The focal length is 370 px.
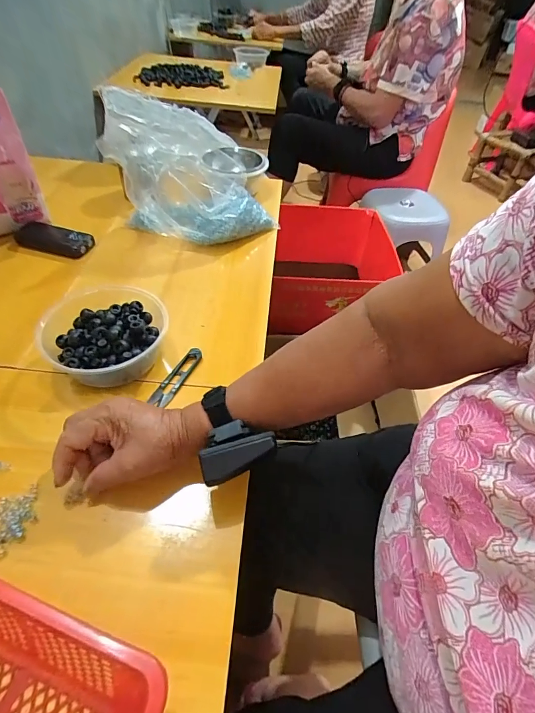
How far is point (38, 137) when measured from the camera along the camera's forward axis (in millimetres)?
1124

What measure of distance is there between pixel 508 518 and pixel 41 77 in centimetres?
146.2

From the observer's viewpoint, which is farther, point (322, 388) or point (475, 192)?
point (475, 192)

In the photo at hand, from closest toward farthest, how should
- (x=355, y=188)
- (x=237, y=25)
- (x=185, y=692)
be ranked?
1. (x=185, y=692)
2. (x=355, y=188)
3. (x=237, y=25)

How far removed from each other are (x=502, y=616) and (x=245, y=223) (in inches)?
23.56

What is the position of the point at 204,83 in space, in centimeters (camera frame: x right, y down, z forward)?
(-21.0, -91.9, 125.7)

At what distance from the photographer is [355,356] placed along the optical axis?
0.321 m

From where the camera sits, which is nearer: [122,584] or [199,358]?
[122,584]

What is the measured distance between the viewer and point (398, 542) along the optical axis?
0.988 ft

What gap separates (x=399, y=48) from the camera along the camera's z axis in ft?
3.566

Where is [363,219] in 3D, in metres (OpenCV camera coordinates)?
(0.287, -0.409, 1.113)

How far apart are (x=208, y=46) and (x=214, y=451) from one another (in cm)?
212.4

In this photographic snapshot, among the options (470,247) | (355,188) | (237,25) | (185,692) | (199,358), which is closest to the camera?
(470,247)

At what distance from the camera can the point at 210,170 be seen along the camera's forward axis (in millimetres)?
700

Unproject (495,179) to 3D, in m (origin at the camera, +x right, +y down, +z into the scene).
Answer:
(1.278, -0.992, 2.097)

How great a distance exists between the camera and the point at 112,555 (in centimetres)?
33.0

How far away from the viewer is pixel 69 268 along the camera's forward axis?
0.580 m

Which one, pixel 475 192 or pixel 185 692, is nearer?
pixel 185 692

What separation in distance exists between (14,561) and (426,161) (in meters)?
1.585

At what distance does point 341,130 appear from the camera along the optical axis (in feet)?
4.262

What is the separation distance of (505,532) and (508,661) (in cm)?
6.0

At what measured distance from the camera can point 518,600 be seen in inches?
7.37

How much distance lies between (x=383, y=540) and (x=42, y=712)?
0.279 m
